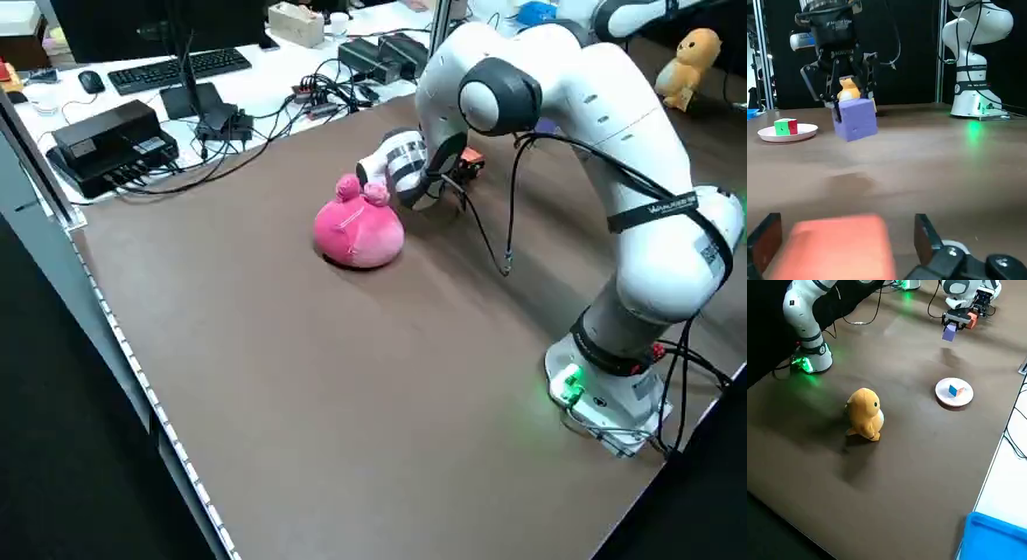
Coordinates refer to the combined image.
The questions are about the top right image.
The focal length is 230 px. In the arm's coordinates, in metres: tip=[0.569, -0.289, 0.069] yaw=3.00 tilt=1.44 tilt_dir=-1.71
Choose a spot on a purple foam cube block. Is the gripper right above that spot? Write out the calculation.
Purple foam cube block: pixel (855, 119)
Where the gripper would land: (850, 226)
Offset right in the image: about -0.001 m
Offset up in the image: about 0.201 m
Image right, in the arm's axes = (cos(yaw), sin(yaw)) = (cos(3.00), sin(3.00)) = (-0.990, 0.141)
Image up, in the arm's axes = (-sin(yaw), cos(yaw)) = (-0.141, -0.990)
Move = offset right * image right + offset up * image up = -0.001 * (-0.990, 0.141) + 0.201 * (-0.141, -0.990) = (-0.027, -0.199) m
Goal = tip + move = (0.569, -0.289) + (-0.027, -0.199) = (0.542, -0.488) m
Distance to move = sqrt((-0.027)^2 + (-0.199)^2) = 0.201 m
Lined up (within 0.02 m)? 0.201 >= 0.02, so no
